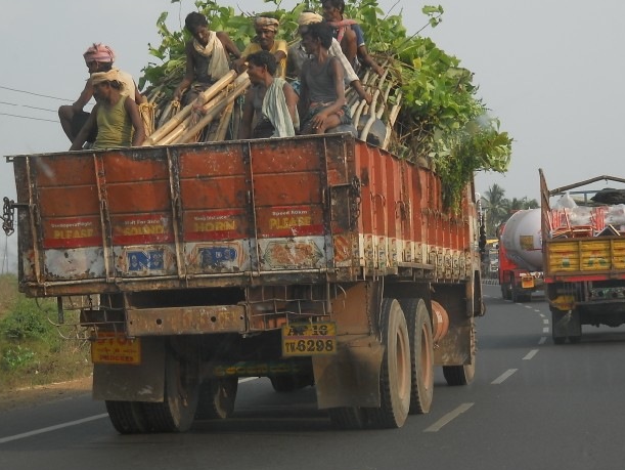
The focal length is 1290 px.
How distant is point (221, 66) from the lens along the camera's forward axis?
12208mm

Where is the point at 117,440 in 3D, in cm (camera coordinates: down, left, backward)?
(171, 163, -1079)

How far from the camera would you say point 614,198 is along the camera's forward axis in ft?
82.9

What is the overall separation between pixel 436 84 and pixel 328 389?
4.22 meters

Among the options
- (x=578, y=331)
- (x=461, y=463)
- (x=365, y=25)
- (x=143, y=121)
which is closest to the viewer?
(x=461, y=463)

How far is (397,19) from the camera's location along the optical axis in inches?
545

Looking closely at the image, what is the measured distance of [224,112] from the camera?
11592 mm

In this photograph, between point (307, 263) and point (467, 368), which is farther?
point (467, 368)

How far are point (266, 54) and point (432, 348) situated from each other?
3.55 m

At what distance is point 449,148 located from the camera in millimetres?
13915

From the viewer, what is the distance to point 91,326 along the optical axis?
10.1 meters

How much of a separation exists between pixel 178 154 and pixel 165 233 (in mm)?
621

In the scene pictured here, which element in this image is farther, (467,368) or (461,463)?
(467,368)

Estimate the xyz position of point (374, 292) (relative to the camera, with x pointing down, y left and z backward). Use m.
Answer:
(0.46, -0.50, -10.32)

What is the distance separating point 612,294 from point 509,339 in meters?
2.89

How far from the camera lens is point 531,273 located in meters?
44.0

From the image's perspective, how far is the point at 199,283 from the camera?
979 centimetres

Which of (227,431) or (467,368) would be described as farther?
(467,368)

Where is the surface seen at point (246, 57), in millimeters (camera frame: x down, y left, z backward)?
(-1596, 600, -11669)

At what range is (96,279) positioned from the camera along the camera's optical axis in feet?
32.5

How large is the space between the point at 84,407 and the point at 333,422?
14.3 ft

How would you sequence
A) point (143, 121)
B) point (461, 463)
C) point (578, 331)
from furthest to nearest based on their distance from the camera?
point (578, 331)
point (143, 121)
point (461, 463)

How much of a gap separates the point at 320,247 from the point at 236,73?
2.99 metres
